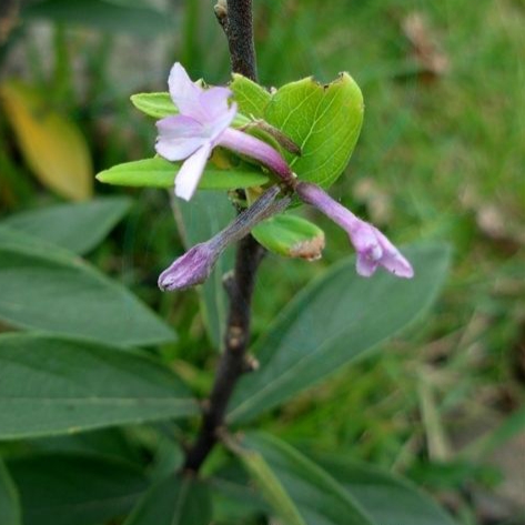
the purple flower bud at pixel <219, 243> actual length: 2cm
